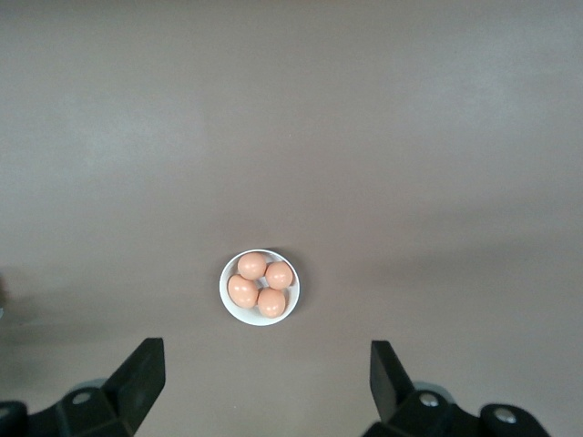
Does the egg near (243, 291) have a width larger than 0.07 m?

Nope.

How must the white bowl near (250, 316) translate in the camera frame (left/right, up/down, forward/back) to arrive where the egg near (243, 291) is?

0.008 m to the left, then 0.041 m up, then 0.015 m back.

